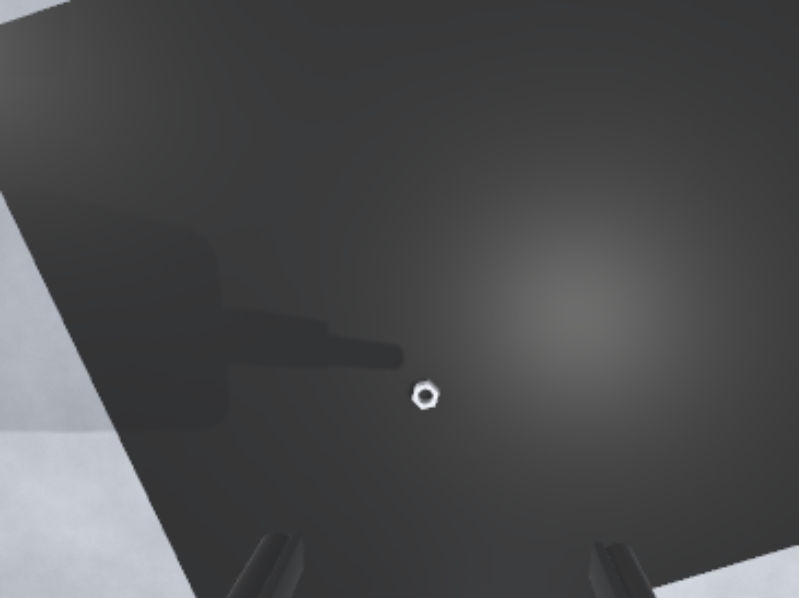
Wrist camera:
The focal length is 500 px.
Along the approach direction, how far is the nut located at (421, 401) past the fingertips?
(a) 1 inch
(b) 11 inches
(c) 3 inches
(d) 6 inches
d

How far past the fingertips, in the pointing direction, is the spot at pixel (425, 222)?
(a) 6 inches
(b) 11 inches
a

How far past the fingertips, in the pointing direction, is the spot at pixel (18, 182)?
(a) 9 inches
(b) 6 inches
b

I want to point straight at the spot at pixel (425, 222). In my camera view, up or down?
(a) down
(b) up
b

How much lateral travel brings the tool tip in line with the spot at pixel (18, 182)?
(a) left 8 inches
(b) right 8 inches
a

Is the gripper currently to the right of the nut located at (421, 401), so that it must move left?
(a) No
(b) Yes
b

